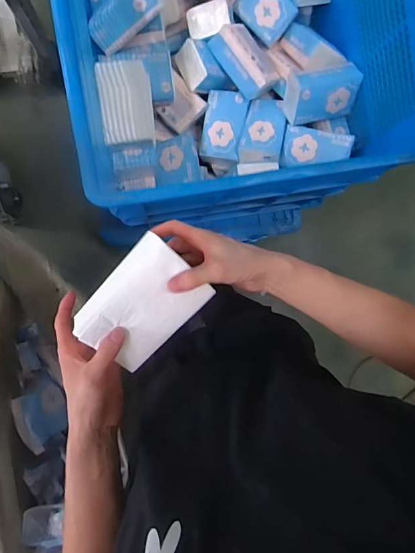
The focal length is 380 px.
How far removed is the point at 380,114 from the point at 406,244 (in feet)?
3.228

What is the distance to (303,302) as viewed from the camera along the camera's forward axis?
0.461m

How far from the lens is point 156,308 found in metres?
0.426

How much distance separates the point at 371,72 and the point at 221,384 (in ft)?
2.203

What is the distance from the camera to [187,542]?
0.287 m

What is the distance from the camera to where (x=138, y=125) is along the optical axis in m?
0.698

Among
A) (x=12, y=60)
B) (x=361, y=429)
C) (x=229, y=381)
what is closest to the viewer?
(x=361, y=429)

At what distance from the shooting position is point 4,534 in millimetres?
645

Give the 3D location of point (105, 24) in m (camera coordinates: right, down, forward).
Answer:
(-0.189, -0.466, 0.705)

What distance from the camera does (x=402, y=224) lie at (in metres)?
1.570

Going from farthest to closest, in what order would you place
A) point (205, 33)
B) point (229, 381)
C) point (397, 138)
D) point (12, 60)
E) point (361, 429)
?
point (12, 60), point (205, 33), point (397, 138), point (229, 381), point (361, 429)

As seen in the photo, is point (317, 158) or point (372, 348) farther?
point (317, 158)

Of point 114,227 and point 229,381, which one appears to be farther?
point 114,227

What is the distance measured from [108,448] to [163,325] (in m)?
0.151

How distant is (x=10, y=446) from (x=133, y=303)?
49.1 centimetres

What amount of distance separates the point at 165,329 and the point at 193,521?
0.196 meters

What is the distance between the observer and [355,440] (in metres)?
0.283

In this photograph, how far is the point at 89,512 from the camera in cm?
41.1

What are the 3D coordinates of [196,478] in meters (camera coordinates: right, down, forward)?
(-0.010, 0.191, 0.361)

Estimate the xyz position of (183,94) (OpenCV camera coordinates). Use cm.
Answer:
(-5.1, -39.4, 82.8)

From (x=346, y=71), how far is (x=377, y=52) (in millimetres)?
66

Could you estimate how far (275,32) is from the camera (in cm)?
84.1

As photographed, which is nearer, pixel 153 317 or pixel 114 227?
pixel 153 317
